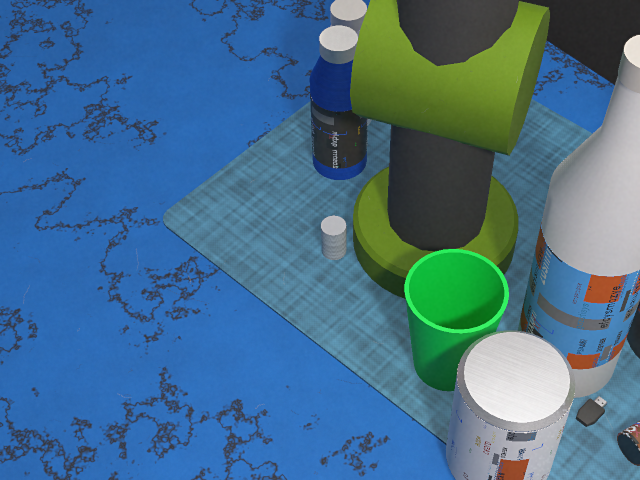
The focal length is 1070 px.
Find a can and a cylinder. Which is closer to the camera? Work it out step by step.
Can: pixel (508, 408), depth ≈ 66.1 cm
Cylinder: pixel (333, 237), depth ≈ 85.1 cm
Depths: 66.1 < 85.1
Answer: can
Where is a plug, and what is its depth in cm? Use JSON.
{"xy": [591, 411], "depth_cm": 77.6}
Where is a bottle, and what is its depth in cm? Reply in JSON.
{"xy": [334, 108], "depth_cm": 86.1}
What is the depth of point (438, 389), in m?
0.796
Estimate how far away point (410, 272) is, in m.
0.748
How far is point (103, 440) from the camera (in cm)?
77.9
